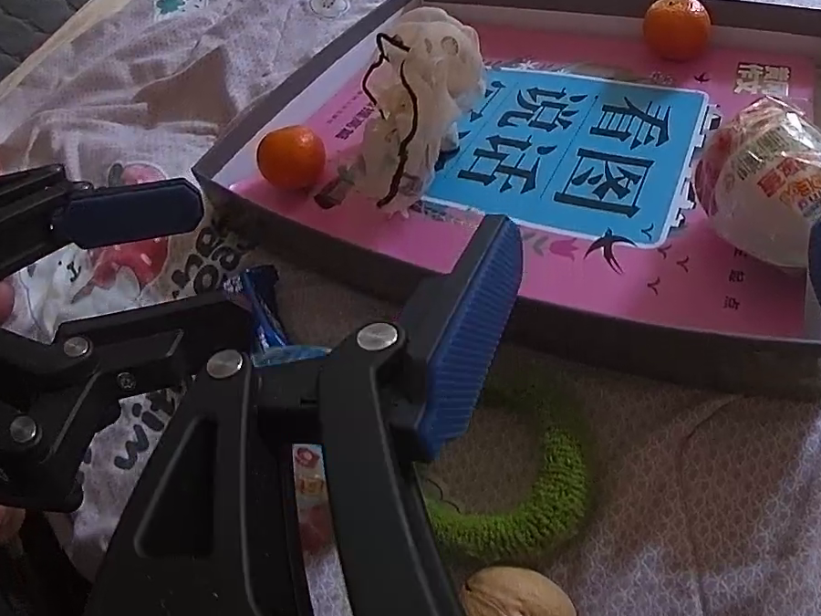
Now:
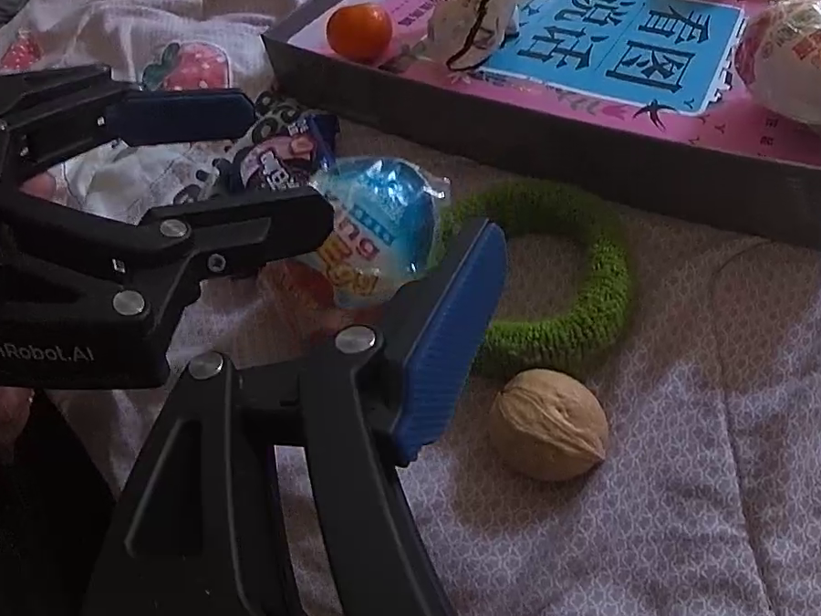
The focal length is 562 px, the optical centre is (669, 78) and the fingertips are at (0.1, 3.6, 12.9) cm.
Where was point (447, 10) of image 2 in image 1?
[376, 134]
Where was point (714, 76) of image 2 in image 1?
[675, 190]
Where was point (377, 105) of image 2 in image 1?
[311, 254]
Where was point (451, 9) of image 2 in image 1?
[379, 135]
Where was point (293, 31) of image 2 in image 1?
[222, 162]
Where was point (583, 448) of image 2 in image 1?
out of view
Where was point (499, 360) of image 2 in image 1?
[458, 557]
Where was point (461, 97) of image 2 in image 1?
[391, 255]
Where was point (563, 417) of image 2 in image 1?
out of view
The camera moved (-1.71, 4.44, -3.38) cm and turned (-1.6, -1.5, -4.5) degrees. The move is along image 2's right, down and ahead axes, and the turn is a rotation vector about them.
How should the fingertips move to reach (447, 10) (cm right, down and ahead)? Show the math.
In image 1: (376, 134)
Lens distortion: too large to triangulate
Depth by eye ≈ 26.3 cm
Right of the camera ≈ -11.1 cm
Down from the camera ≈ -3.4 cm
From the fingertips = (right, down, depth) − fingertips = (-11.1, -3.4, 26.3) − (0.1, 3.6, 12.9) = (-11.2, -7.0, 13.4) cm
Would the fingertips close on that exact spot? no
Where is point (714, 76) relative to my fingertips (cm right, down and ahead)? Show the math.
In image 1: (675, 190)
Lens distortion: small
With the camera's turn undone = (675, 190) rotated by (1.6, 1.5, 4.5) degrees = (681, 175)
Disparity in y = 175 − 76 = 99 px
Pixels from centre = 175 − 78 = 97 px
Depth = (focal length × move down − pixels from centre × move ahead) / disparity = (562 × 4.44 − 97 × (-3.38)) / 99 = (2495.28 − (-327.86)) / 99 = 2823.14 / 99 = 28.5 cm
Right of the camera = (x − centre x) × depth / focal length = (714 − 669) × 28.5 / 562 = 2.3 cm
Down from the camera = (y − centre y) × depth / focal length = (76 − 78) × 28.5 / 562 = -0.1 cm
From the fingertips = (right, down, depth) − fingertips = (2.3, -0.1, 28.5) − (0.1, 3.6, 12.9) = (2.2, -3.7, 15.6) cm
Would the fingertips close on that exact spot? no
